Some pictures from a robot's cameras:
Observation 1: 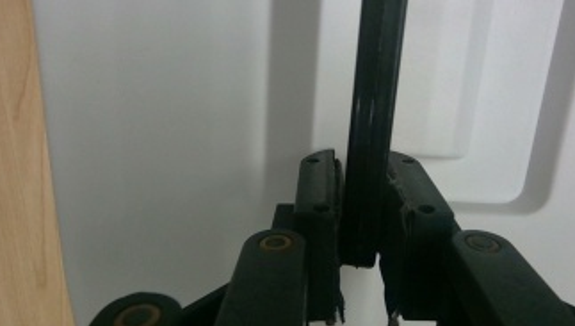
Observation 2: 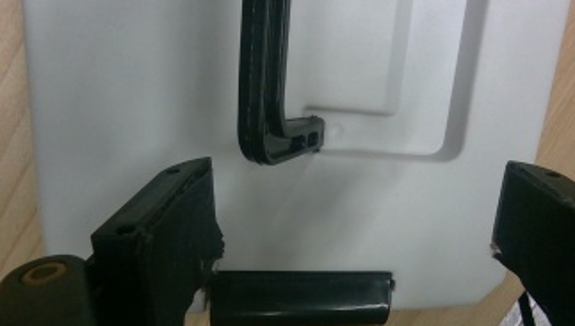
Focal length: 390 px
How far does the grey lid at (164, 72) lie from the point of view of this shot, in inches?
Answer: I'd say 5.0 inches.
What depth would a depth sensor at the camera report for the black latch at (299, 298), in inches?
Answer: Looks like 5.7 inches.
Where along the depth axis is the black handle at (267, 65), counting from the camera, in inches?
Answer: Its depth is about 3.5 inches.
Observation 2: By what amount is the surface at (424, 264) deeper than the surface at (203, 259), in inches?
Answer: About 2.0 inches.
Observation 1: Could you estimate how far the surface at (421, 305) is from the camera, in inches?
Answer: Around 3.0 inches.
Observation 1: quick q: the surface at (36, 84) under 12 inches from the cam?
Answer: yep
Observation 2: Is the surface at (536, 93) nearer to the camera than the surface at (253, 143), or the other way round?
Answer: The closer one is the surface at (253, 143).
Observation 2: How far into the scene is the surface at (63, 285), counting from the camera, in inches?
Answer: Approximately 2.6 inches.
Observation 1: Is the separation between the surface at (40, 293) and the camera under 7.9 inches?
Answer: nope
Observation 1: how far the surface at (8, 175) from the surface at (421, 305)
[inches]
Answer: Around 11.0 inches, point to point.
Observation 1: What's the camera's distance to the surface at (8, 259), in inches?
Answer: Around 11.0 inches.
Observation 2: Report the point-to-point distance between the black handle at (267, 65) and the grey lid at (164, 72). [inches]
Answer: The distance is about 2.0 inches.
